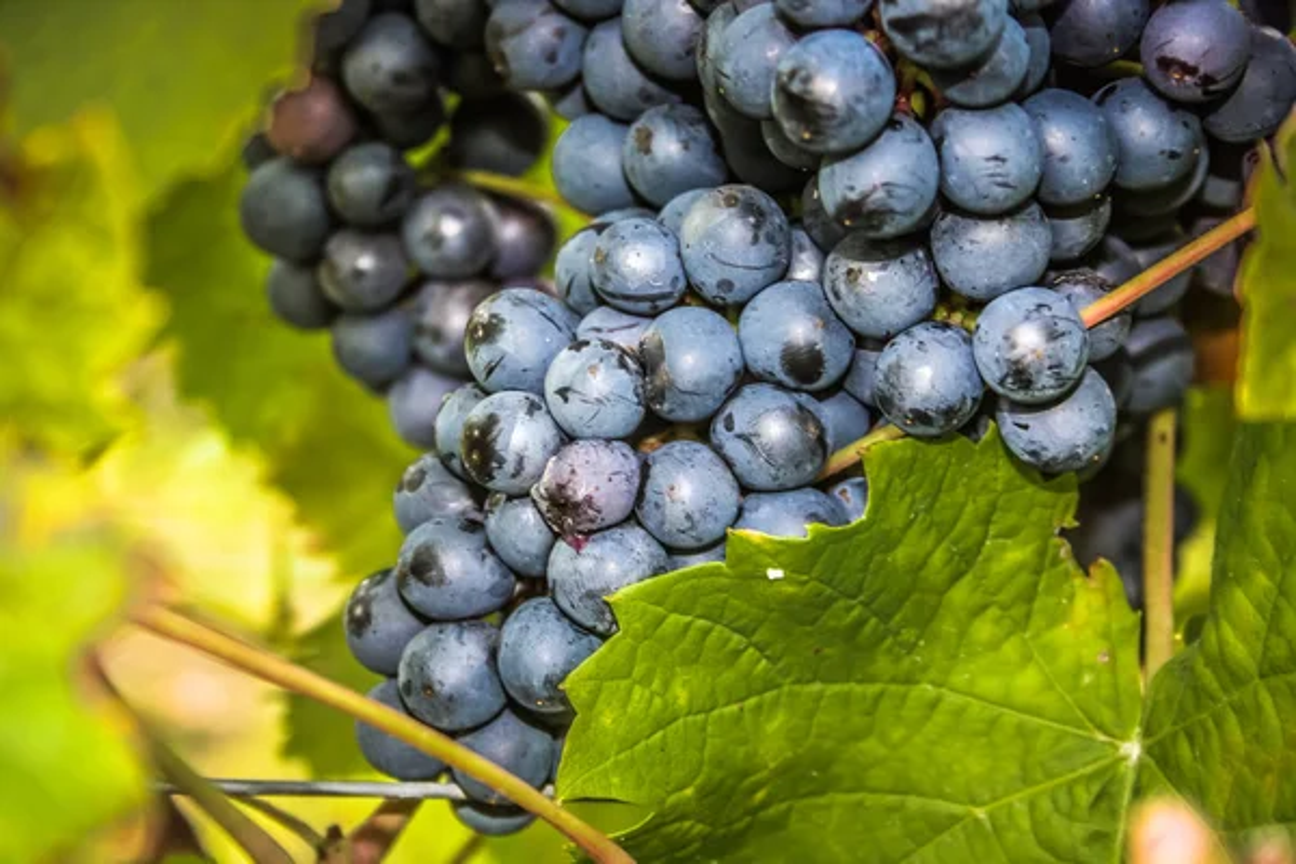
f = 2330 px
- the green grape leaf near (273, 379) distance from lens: 38 centimeters
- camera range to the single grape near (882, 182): 26 centimeters
